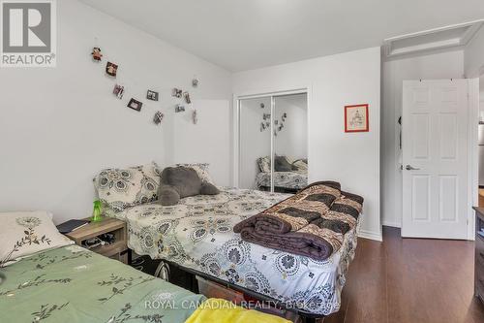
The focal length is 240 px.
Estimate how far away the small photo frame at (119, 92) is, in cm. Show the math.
Edge pixels: (121, 85), (117, 97)
Actual size ~ 13.1 cm
Size in the image = sqrt((121 - 117)**2 + (97 - 85)**2) = 13 px
Distance = focal length * actual size / size in the image = 240 * 13.1 / 13 = 241.8 cm
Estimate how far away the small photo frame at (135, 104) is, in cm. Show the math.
Edge pixels: (128, 101), (141, 107)
Actual size ~ 15.8 cm
Size in the image = sqrt((141 - 128)**2 + (107 - 101)**2) = 14 px
Distance = focal length * actual size / size in the image = 240 * 15.8 / 14 = 270.9 cm
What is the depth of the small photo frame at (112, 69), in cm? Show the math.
Edge pixels: (112, 62), (110, 76)
Actual size ~ 13.3 cm
Size in the image = sqrt((112 - 110)**2 + (76 - 62)**2) = 14 px
Distance = focal length * actual size / size in the image = 240 * 13.3 / 14 = 228.0 cm
